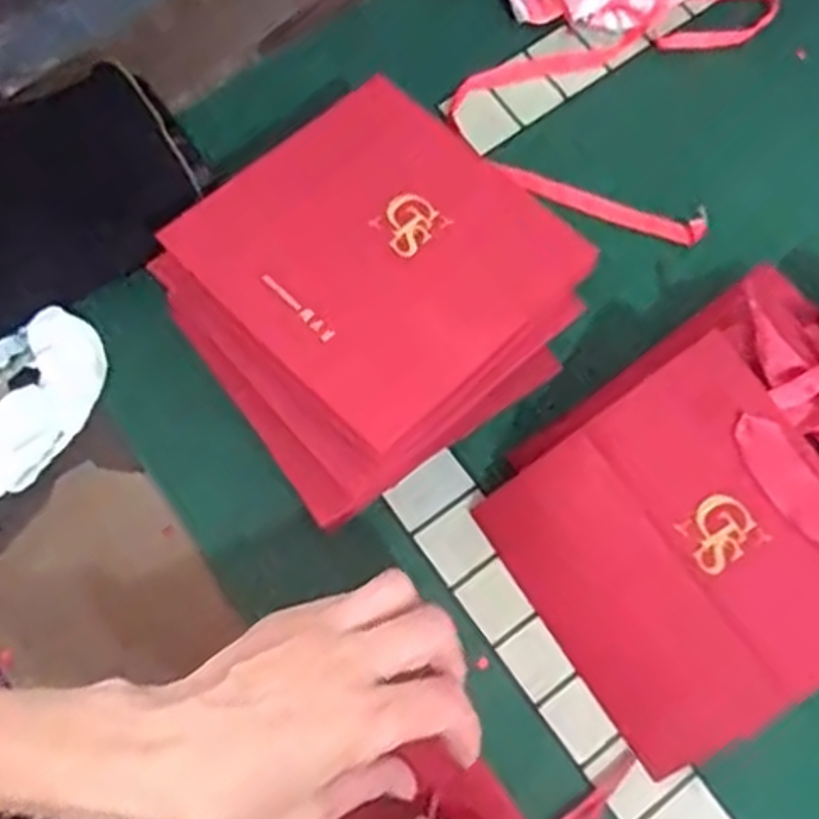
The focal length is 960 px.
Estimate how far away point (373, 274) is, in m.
0.42
